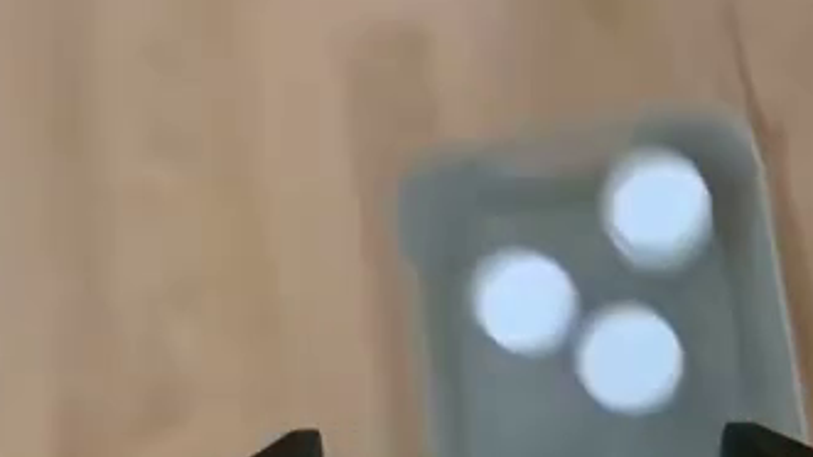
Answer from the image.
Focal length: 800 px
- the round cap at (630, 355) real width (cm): 3.8
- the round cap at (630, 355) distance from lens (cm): 28.6
